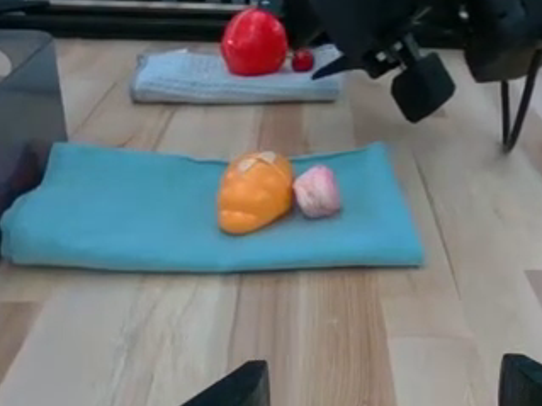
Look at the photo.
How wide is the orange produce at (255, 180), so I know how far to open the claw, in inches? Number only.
1.7

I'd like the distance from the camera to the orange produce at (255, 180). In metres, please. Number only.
0.324

